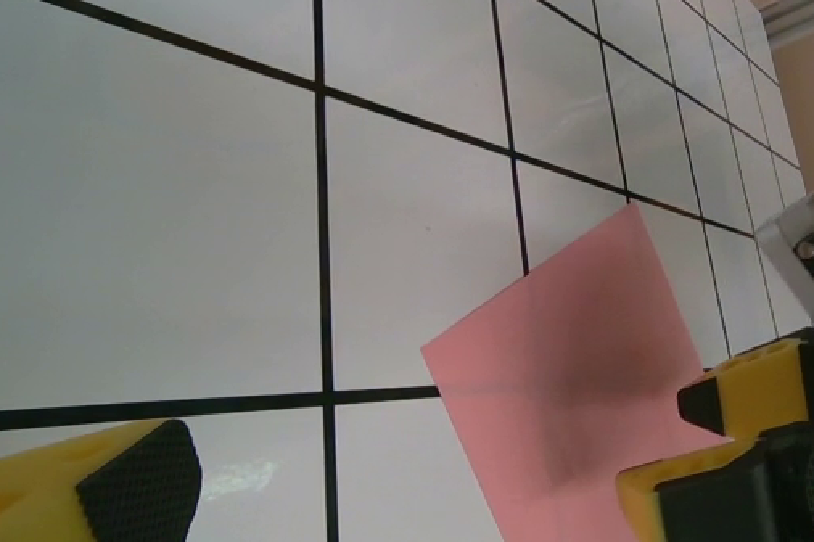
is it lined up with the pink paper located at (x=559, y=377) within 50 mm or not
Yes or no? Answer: no
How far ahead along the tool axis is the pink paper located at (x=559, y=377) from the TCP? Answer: 141 mm
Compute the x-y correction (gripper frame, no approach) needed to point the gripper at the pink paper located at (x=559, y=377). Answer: right by 25 mm; down by 106 mm
